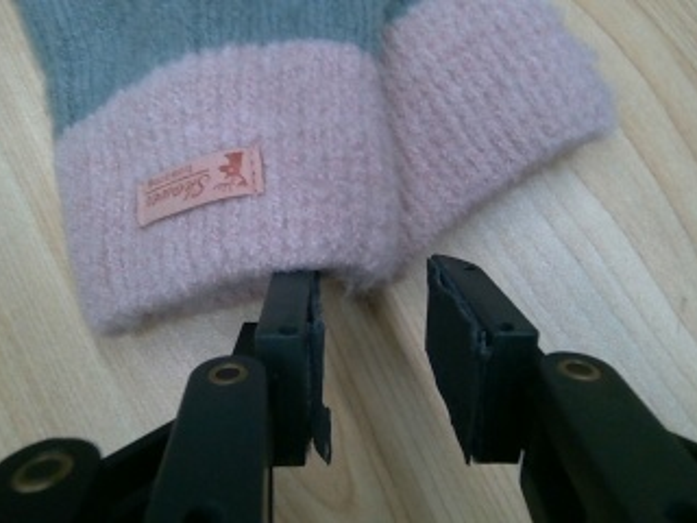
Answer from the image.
Please compute the straight-line distance between pixel column 109, row 273 and pixel column 101, row 419. Measure in inches.
Answer:
Looks like 1.5 inches.
What's the distance to pixel column 140, row 94 from the camera position? Measure in inches.
Answer:
4.7 inches from the camera.
Point to a pink cuff.
Answer:
column 231, row 197
How far from the camera would you say the small peach label is? Measure in inches.
Answer:
Close to 4.3 inches.
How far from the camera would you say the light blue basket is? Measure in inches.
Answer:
I don't see the light blue basket anywhere in the frame.
